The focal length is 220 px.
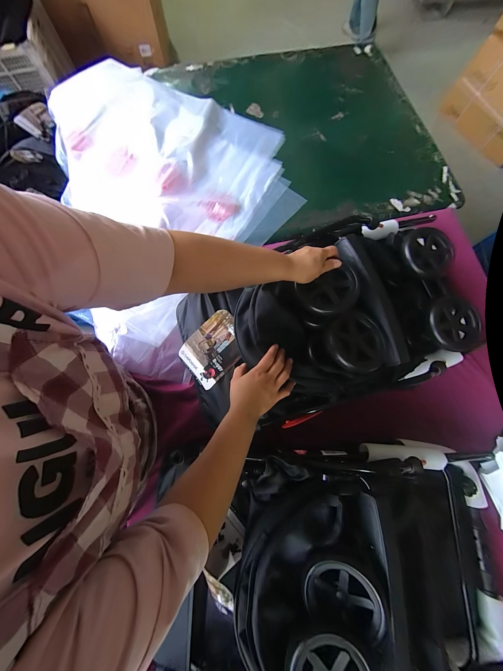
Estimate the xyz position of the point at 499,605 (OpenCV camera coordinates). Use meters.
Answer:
(0.495, 0.538, 0.433)

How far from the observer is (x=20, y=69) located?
43.41 inches

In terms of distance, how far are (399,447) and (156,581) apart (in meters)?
0.516

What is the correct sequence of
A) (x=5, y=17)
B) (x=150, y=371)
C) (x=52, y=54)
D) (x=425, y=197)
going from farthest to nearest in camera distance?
(x=52, y=54)
(x=5, y=17)
(x=425, y=197)
(x=150, y=371)

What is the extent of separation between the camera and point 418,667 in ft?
1.082

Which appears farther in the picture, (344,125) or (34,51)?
(34,51)

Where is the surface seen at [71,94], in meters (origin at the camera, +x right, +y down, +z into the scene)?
(-0.672, -0.902, 0.812)

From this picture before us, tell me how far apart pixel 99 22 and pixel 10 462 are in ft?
8.572

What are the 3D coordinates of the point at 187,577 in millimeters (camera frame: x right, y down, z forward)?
(-69, 261, 234)

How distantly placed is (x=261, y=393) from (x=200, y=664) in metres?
0.542

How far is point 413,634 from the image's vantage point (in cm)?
35.3

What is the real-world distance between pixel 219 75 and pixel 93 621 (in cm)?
140.5

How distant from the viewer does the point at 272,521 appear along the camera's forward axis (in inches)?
16.03

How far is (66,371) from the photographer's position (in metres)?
0.205

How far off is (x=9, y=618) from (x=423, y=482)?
0.724 metres

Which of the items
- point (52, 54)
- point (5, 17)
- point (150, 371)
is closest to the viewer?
point (150, 371)

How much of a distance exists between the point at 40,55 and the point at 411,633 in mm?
2478

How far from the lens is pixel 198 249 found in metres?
0.306

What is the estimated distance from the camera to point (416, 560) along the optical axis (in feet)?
1.336

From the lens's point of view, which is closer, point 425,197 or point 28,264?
point 28,264

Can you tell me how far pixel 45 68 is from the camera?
3.825 feet

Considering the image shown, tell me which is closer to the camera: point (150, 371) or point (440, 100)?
point (150, 371)

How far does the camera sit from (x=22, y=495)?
16.1 cm
